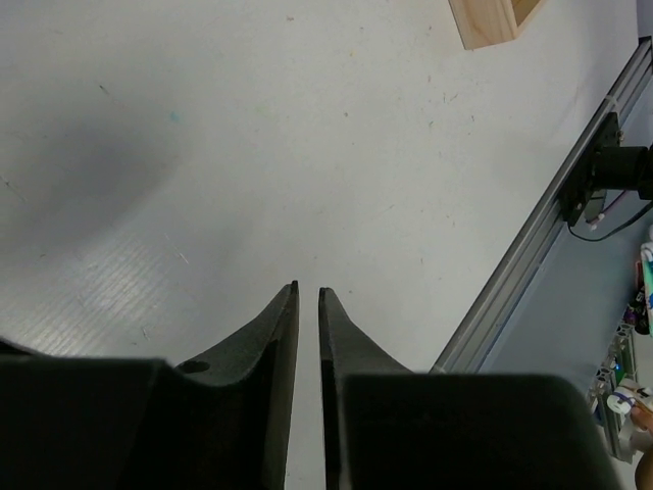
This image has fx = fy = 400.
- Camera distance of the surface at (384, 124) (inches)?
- 12.9 inches
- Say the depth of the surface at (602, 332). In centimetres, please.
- 80.4 centimetres
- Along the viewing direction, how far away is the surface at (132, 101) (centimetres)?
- 21.0 centimetres
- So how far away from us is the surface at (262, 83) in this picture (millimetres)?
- 255 millimetres
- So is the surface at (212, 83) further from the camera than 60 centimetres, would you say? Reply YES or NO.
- NO
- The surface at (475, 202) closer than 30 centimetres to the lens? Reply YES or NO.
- NO
